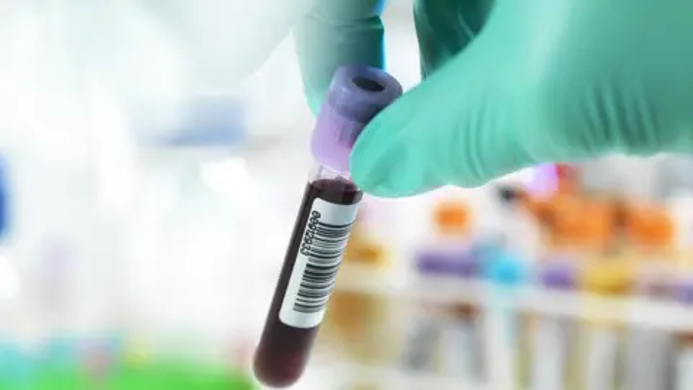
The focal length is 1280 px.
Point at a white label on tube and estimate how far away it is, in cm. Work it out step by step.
Position in the image: (316, 263)
Opposite edges: (295, 327), (337, 204)
Size in pixels = √((337 - 295)² + (327 - 204)²) = 130 px
Physical size ≈ 3.1 cm
Depth = focal length · physical size / size in pixels = 1280 · 3.1 / 130 = 30.5 cm
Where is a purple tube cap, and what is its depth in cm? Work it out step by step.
Position in the image: (350, 111)
Opposite edges: (319, 162), (376, 68)
Size in pixels = √((376 - 319)² + (162 - 68)²) = 110 px
Physical size ≈ 2.6 cm
Depth = focal length · physical size / size in pixels = 1280 · 2.6 / 110 = 30.3 cm
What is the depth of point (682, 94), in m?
0.254
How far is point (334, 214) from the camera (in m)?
0.304
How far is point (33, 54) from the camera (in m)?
0.453
